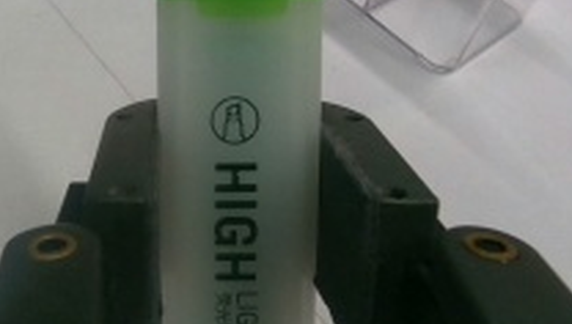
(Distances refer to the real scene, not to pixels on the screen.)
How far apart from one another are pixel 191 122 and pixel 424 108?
0.17 metres

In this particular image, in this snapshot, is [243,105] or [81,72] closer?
[243,105]

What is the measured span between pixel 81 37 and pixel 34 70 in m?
0.02

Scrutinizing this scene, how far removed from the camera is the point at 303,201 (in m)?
0.09

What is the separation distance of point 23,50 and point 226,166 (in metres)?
0.17

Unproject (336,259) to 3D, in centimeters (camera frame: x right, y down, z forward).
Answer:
(0.7, 1.3, 8.7)

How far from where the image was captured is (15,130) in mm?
199

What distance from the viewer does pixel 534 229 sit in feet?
0.71

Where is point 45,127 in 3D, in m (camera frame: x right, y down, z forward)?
(-0.085, -0.012, 0.202)

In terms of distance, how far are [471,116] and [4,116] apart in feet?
0.57

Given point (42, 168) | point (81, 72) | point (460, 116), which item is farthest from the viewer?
point (460, 116)

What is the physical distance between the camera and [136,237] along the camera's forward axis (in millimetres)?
72

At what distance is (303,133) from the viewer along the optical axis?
3.35 inches

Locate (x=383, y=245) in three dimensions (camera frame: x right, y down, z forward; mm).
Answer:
(12, 10, 78)

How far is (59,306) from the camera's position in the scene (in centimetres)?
5.8

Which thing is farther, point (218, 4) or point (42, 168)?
point (42, 168)

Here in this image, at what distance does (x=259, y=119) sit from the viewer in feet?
0.27

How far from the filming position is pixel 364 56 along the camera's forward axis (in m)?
0.25

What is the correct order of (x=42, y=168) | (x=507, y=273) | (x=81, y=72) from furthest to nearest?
(x=81, y=72) > (x=42, y=168) > (x=507, y=273)

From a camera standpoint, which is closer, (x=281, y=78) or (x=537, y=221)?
(x=281, y=78)

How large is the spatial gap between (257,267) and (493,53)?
206 millimetres

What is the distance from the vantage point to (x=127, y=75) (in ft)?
0.72

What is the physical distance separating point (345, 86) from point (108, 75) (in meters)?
0.09
